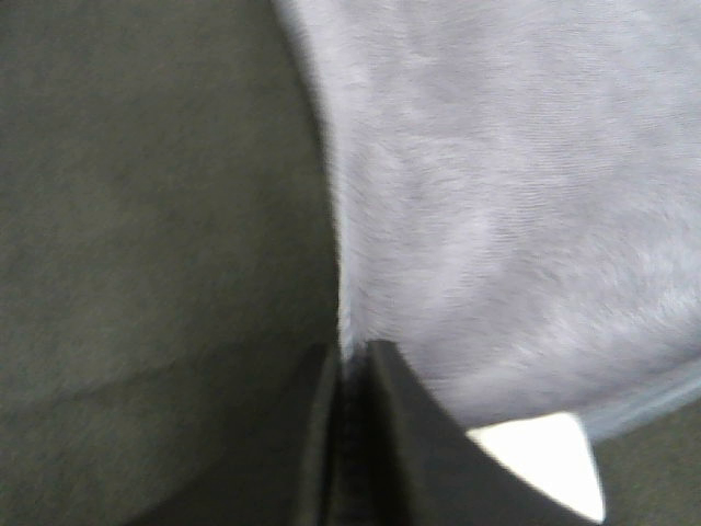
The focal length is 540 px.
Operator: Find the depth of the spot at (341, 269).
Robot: Maybe 172 mm.
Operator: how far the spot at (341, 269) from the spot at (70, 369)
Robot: Looks like 83 mm.
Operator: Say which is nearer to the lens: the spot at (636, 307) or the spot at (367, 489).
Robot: The spot at (367, 489) sits closer.
